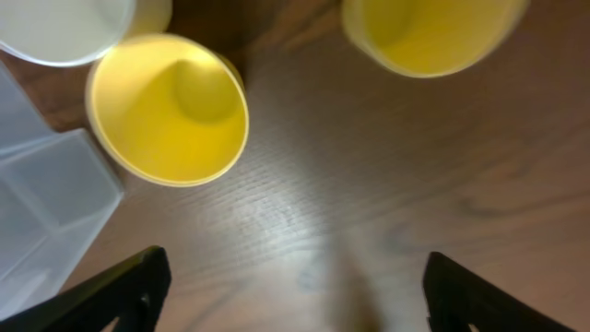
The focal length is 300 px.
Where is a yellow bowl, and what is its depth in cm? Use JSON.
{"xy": [167, 107], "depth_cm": 21.2}
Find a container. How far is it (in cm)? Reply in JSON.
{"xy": [58, 32], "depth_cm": 14.3}
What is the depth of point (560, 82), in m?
0.236
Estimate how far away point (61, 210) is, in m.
0.254
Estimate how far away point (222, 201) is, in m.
0.259
